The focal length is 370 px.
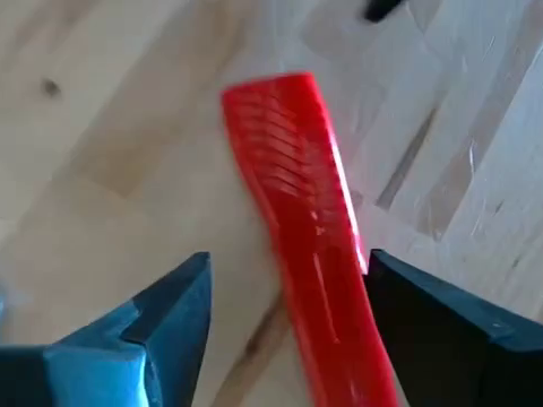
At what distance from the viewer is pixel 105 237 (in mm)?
127

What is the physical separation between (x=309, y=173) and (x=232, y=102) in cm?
3.6

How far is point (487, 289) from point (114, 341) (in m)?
0.13

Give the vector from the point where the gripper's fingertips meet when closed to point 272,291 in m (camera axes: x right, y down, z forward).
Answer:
(-0.006, 0.012, 0.020)

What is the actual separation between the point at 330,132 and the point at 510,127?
0.259ft

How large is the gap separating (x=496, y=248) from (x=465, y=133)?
0.04 metres

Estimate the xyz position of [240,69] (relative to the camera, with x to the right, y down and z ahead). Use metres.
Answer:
(-0.012, -0.052, 0.141)

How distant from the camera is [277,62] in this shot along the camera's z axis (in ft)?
0.47

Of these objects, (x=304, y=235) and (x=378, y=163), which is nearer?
(x=304, y=235)

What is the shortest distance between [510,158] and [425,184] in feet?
0.12

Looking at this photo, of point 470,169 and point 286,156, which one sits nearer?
point 286,156

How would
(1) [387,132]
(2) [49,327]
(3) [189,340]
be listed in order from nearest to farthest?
(3) [189,340] < (2) [49,327] < (1) [387,132]

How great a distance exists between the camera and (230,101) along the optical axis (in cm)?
12.7

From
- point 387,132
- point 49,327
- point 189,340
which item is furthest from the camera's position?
point 387,132

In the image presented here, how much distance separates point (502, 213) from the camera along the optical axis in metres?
0.14

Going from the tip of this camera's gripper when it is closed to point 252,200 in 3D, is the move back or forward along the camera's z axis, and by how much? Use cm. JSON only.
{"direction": "forward", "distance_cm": 2.4}

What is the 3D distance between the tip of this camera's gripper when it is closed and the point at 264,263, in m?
0.02

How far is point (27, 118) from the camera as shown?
0.426 feet

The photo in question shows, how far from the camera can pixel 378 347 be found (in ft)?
0.39

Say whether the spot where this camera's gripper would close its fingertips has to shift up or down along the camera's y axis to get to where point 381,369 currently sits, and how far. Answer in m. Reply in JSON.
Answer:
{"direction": "down", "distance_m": 0.035}

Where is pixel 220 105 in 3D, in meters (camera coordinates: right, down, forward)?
(-0.020, -0.037, 0.138)

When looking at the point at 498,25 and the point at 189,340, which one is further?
the point at 498,25

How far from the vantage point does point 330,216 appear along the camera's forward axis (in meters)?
0.12

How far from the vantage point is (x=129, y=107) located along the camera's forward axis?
0.13m

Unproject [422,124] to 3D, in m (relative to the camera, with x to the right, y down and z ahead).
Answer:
(0.059, -0.031, 0.144)

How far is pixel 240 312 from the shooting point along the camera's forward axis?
0.417 ft
